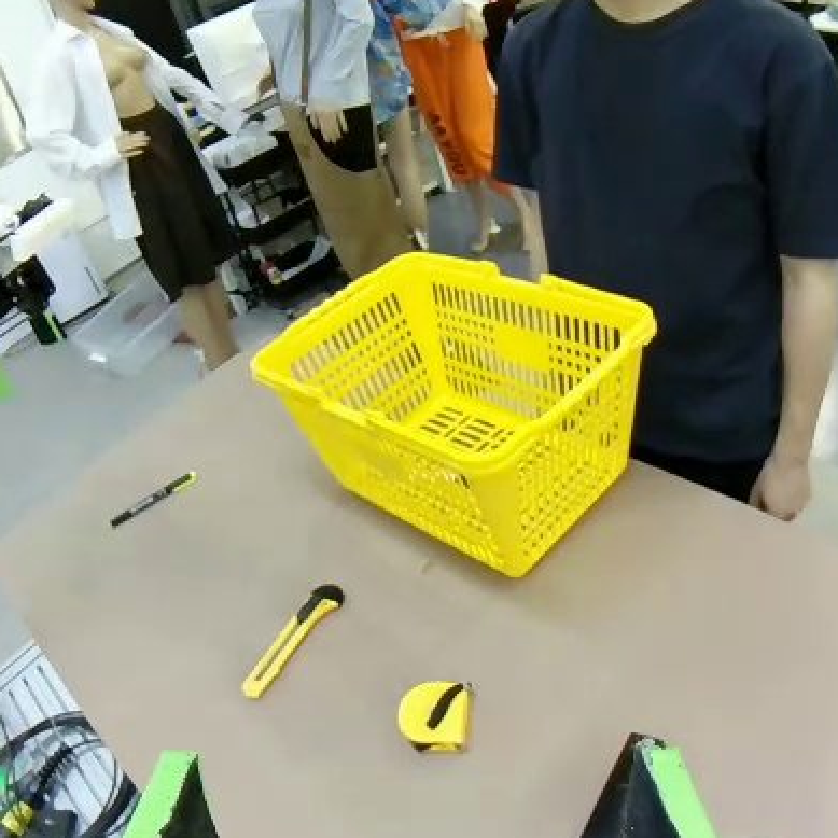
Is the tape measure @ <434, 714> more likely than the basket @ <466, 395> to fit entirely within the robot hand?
Yes.

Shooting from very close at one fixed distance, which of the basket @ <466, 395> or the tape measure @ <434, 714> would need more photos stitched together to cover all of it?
The basket.

